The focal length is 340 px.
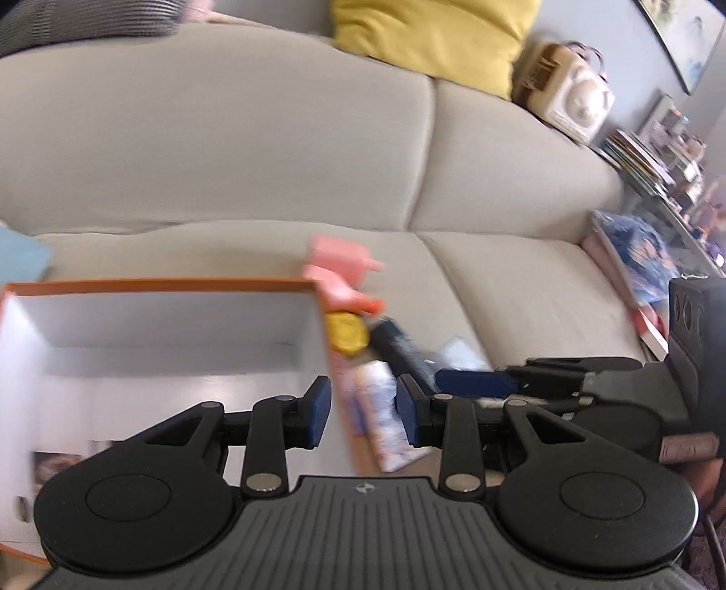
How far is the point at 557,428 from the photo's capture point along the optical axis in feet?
0.261

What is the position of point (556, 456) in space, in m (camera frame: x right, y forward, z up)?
(0.044, 0.064, -0.034)

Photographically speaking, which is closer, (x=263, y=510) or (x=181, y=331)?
(x=263, y=510)

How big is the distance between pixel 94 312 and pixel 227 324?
0.136 metres

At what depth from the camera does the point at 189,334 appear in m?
0.293

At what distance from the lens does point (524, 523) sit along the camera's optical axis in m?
0.046

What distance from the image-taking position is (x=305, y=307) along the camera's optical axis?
0.998 feet

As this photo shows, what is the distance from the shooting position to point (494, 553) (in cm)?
4.2

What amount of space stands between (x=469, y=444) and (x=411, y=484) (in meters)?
0.021

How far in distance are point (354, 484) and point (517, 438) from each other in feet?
0.145

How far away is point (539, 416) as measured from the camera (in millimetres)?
87

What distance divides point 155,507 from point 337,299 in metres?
0.332

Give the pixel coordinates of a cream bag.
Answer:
(566, 100)

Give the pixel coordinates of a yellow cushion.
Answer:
(435,36)

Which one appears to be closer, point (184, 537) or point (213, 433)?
point (184, 537)

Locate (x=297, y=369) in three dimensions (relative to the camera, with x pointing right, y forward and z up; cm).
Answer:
(-7.1, 33.1, -5.8)

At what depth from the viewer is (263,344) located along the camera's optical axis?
334mm

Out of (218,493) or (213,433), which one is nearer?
(218,493)

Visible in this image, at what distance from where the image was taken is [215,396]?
0.937 ft
